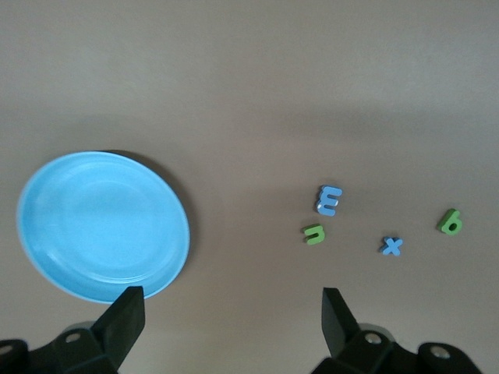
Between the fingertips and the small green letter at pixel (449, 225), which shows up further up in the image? The small green letter at pixel (449, 225) is further up in the image.
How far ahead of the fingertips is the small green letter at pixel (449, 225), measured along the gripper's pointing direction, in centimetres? 22.7 centimetres from the fingertips.
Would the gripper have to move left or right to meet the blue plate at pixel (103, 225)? Pretty sure it's left.
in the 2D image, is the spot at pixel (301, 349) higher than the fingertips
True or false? False.
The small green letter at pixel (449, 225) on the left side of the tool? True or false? false
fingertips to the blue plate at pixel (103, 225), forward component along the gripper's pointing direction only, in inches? 8.4 inches in the pointing direction.
